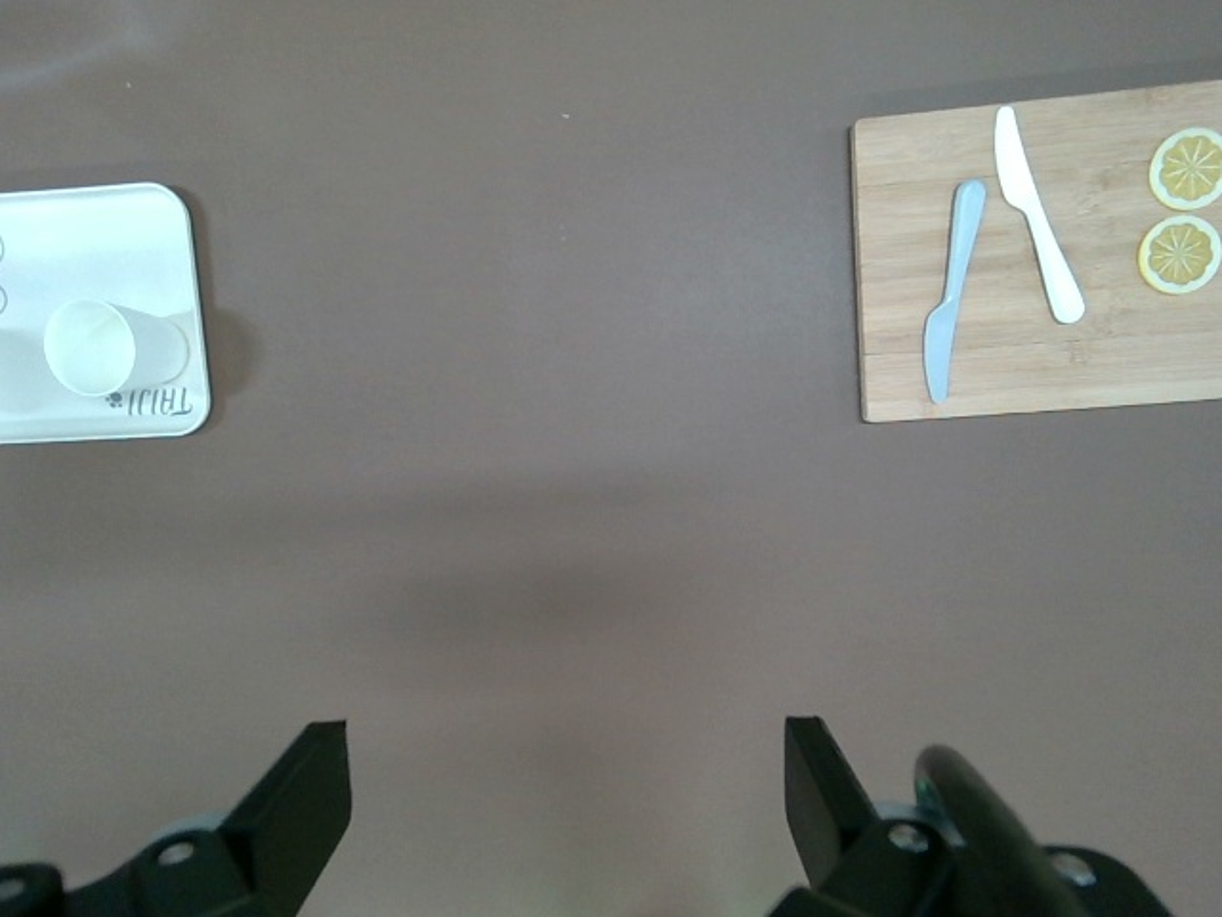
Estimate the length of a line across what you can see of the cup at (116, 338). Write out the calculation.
Real size ≈ 6.8 cm
Edges: (116, 306), (116, 390)
Size in the image = 390 − 306 = 84 px
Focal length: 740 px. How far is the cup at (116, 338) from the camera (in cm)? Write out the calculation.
Distance = focal length × real size ÷ size in the image = 740 × 6.8 ÷ 84 = 59.9 cm
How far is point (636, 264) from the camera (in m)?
0.62
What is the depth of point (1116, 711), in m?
0.63
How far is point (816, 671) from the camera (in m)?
0.65
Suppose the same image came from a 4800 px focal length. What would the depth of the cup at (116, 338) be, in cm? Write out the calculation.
Distance = focal length × real size ÷ size in the image = 4800 × 6.8 ÷ 84 = 388.6 cm
